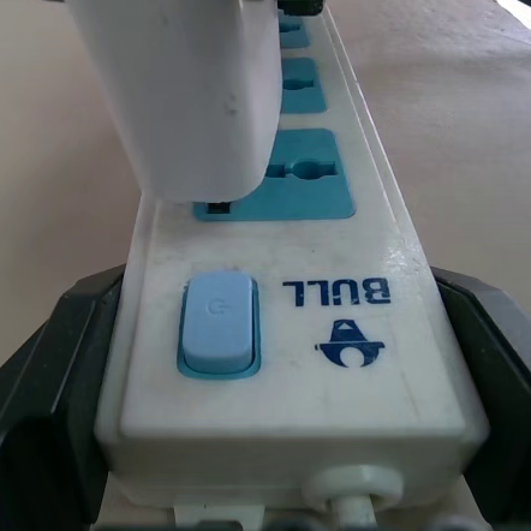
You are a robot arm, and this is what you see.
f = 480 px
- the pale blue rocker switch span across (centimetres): 1.2
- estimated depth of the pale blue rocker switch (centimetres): 7.4
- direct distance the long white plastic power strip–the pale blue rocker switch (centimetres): 1.7
